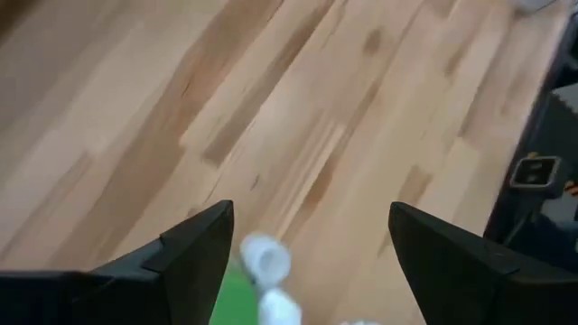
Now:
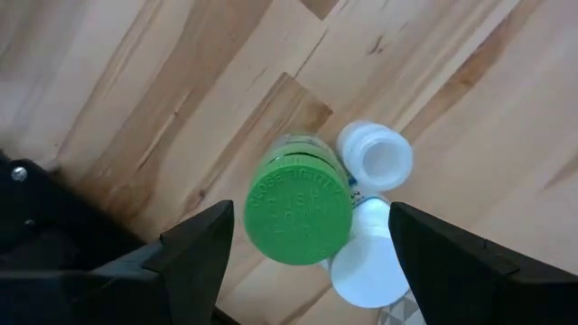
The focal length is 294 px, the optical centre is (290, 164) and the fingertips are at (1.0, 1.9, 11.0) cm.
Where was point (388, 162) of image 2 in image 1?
[276, 263]
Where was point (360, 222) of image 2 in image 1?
[264, 310]
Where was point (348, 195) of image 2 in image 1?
[253, 292]
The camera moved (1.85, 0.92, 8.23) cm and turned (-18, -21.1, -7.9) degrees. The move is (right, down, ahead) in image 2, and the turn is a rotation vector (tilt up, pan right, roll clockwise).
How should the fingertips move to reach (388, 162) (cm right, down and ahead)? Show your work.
Match in image 1: (276, 263)
Lens distortion: small, but there's too little parallax to triangulate reliably
Depth: about 15.7 cm
Right of the camera = (x - centre x) * depth / focal length = (388 - 290) * 15.7 / 294 = 5.2 cm
Down from the camera = (y - centre y) * depth / focal length = (162 - 164) * 15.7 / 294 = -0.1 cm
From the fingertips = (right, down, depth) - fingertips = (5.2, -0.1, 15.7) - (1.0, 1.9, 11.0) = (4.2, -2.0, 4.7) cm
Between the fingers? no
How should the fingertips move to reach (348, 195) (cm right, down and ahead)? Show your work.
Match in image 1: (253, 292)
Lens distortion: small
Corrected for the turn = (253, 292) rotated by (18, 21.1, 7.9) degrees = (352, 194)
Disparity in x = 352 - 348 = 4 px, too small to triangulate
Depth: about 12.5 cm
Right of the camera = (x - centre x) * depth / focal length = (348 - 290) * 12.5 / 294 = 2.5 cm
Down from the camera = (y - centre y) * depth / focal length = (195 - 164) * 12.5 / 294 = 1.3 cm
From the fingertips = (right, down, depth) - fingertips = (2.5, 1.3, 12.5) - (1.0, 1.9, 11.0) = (1.5, -0.6, 1.5) cm
Between the fingers? no
